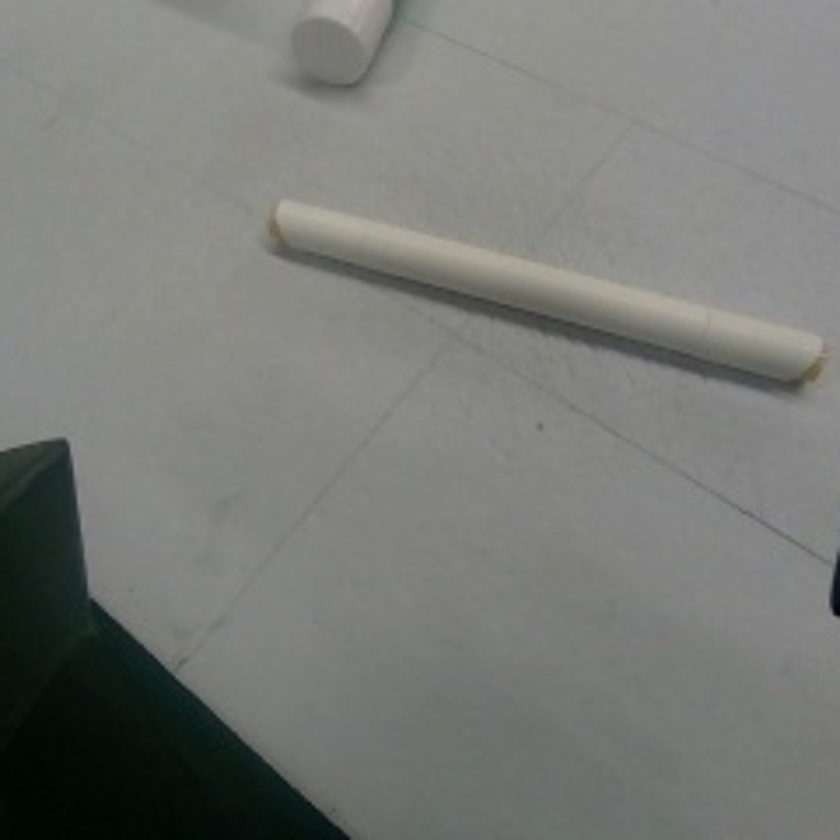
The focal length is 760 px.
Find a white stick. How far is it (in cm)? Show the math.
Pixel: (719, 337)
Opposite edges: (271, 217), (819, 363)
Apparent size = √((819 − 271)² + (363 − 217)²) = 567 px
Actual size ≈ 14.7 cm
Distance = focal length × actual size / apparent size = 760 × 14.7 / 567 = 19.7 cm
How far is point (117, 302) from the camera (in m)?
0.22
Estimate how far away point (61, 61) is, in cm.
26.8
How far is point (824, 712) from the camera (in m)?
0.16
